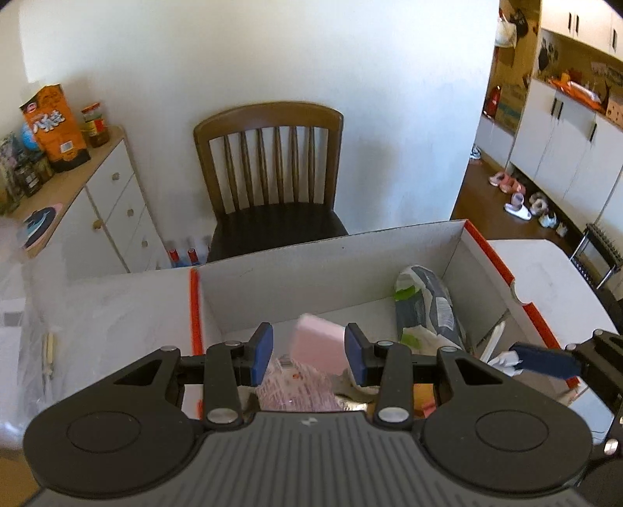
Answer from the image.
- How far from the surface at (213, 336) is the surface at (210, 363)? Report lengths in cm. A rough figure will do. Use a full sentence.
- Measured in 3D, the distance from the surface at (210, 363) to the surface at (213, 336) is 17 cm.
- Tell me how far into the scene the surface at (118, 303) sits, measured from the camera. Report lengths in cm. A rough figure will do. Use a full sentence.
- The camera sees the surface at (118, 303) at a depth of 33 cm.
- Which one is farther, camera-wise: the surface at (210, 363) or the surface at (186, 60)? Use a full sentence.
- Checking the surface at (210, 363) against the surface at (186, 60), the farther from the camera turns out to be the surface at (186, 60).
